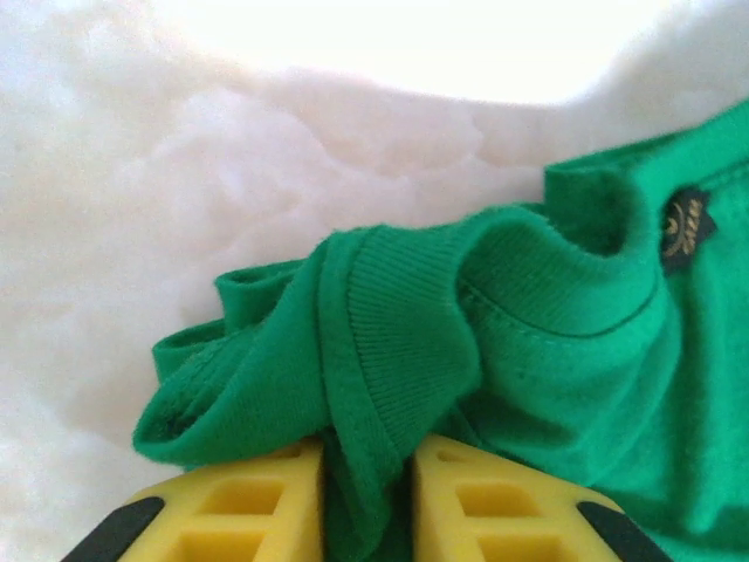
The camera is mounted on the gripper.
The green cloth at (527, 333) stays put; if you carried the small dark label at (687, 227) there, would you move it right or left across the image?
Left
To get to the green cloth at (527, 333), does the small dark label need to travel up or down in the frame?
Down
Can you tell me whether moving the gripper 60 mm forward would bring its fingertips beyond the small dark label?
Yes
